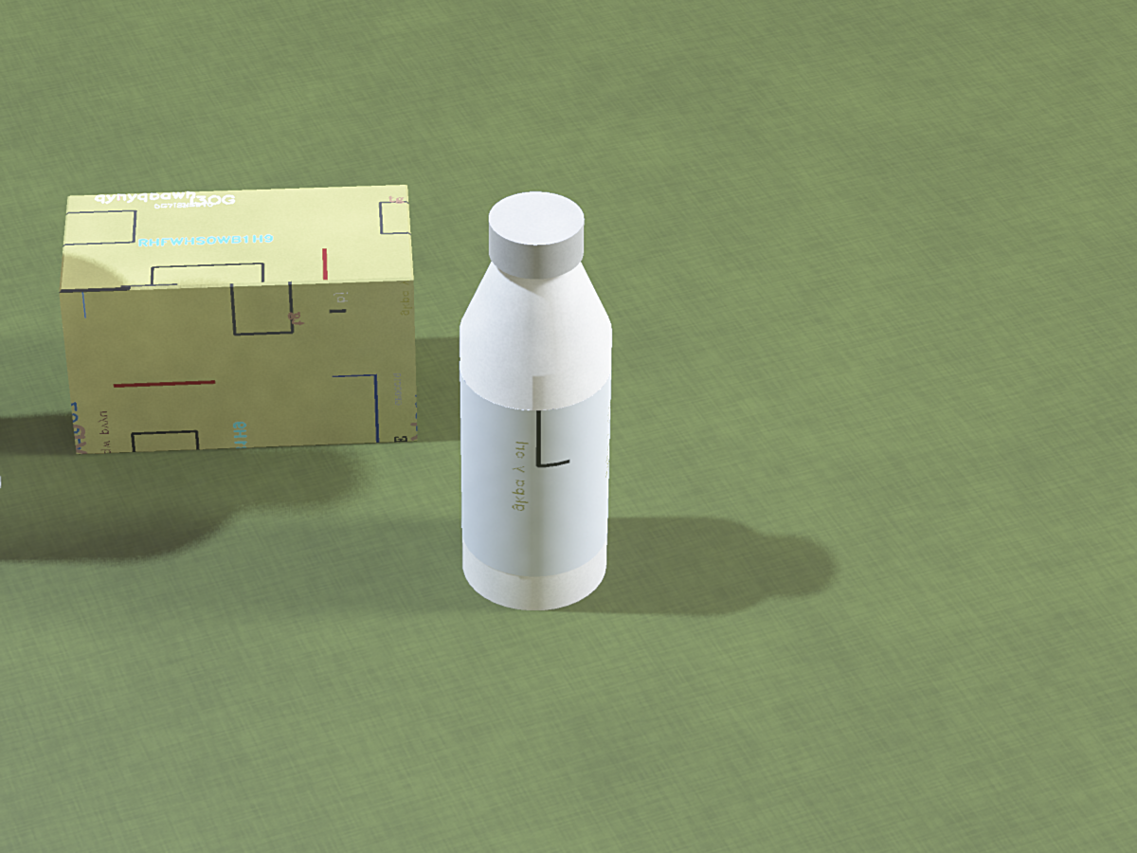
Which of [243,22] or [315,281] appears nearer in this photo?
[315,281]

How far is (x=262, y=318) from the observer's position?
3.531ft

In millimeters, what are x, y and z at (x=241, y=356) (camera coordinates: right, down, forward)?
(-115, -24, 1085)

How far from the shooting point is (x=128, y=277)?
1069mm

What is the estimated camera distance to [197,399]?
109.5 cm

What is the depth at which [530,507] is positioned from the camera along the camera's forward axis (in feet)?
3.33

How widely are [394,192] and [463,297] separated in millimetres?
84

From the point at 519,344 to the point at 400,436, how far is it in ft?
0.47

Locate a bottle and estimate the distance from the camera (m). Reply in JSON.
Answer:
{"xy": [534, 412], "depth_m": 0.991}

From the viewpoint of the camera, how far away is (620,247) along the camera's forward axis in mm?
1215

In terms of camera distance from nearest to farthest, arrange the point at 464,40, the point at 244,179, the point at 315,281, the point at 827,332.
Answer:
the point at 315,281
the point at 827,332
the point at 244,179
the point at 464,40

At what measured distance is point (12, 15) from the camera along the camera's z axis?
1.35 metres

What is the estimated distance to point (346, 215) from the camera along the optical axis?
1.10m

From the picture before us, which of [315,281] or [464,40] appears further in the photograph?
[464,40]

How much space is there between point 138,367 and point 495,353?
0.16 metres

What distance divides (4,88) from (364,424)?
293 millimetres

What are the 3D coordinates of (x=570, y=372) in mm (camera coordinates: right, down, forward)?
(1, -17, 985)

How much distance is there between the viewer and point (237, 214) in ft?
3.61
